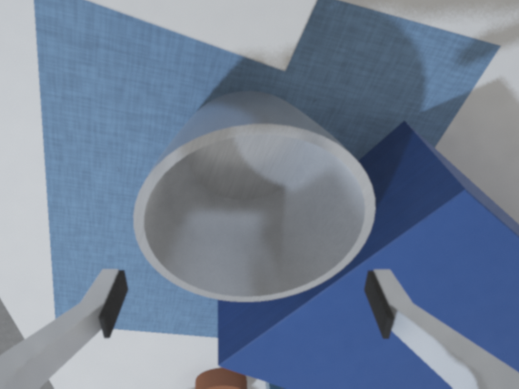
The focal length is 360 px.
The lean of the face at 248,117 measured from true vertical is 10 degrees.
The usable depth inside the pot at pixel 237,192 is 69 millimeters.
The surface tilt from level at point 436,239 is 0 degrees.
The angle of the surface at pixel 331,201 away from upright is 13 degrees.
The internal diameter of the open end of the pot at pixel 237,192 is 109 millimeters.
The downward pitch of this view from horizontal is 50 degrees.
